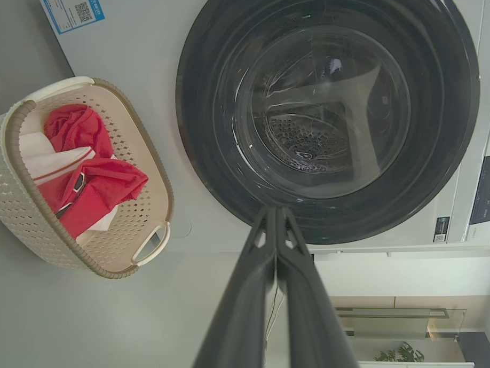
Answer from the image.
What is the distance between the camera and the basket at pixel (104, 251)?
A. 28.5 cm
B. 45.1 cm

B

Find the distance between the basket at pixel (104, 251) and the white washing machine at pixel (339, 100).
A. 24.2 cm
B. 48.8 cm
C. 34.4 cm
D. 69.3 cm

B

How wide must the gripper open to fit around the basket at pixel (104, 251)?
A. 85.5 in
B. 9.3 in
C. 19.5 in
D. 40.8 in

B

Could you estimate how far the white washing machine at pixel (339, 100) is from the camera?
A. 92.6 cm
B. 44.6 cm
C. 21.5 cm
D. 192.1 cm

B

